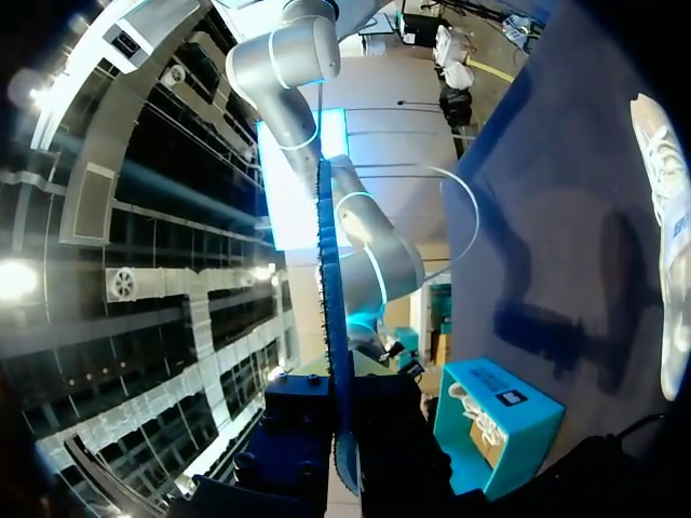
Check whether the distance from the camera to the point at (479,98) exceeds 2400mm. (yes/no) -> No.
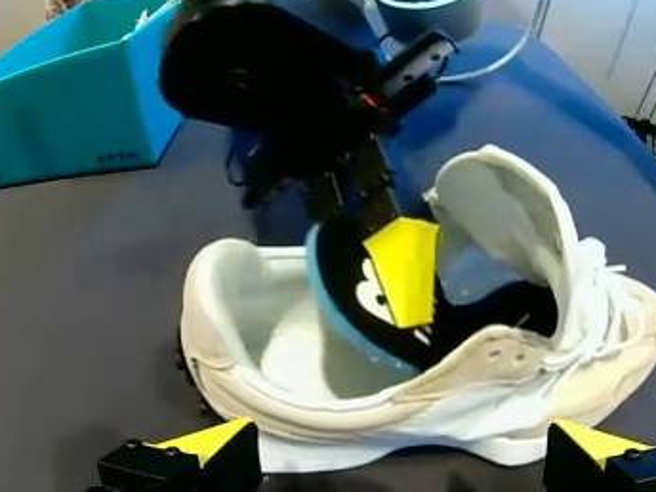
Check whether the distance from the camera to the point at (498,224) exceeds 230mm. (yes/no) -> No.
